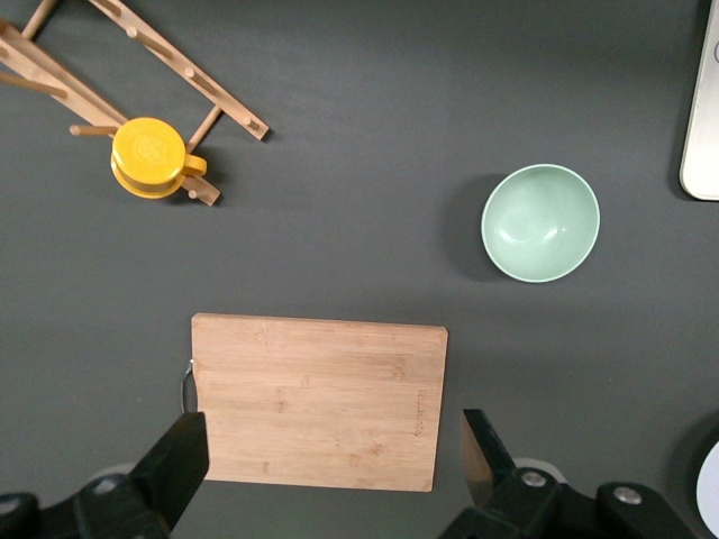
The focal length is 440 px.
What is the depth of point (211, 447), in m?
0.595
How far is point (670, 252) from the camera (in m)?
0.553
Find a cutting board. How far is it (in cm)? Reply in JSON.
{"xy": [318, 403], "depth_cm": 57.9}
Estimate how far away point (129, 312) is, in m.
0.571
